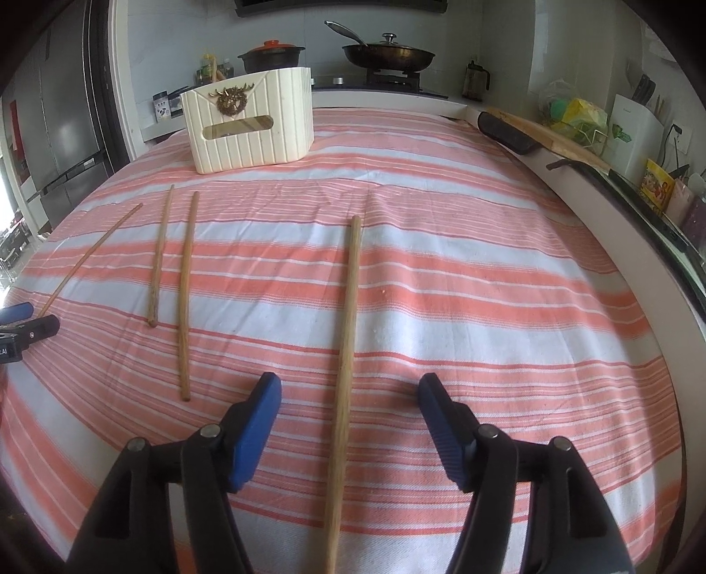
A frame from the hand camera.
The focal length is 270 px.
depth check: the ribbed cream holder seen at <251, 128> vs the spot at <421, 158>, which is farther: spot at <421, 158>
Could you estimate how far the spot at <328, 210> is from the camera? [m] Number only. 0.219
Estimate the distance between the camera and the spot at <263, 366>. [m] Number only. 0.127
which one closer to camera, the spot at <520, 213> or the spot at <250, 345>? spot at <250, 345>
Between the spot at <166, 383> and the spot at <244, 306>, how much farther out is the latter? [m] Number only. 0.036
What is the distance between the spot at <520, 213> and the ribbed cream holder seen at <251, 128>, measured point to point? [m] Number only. 0.320
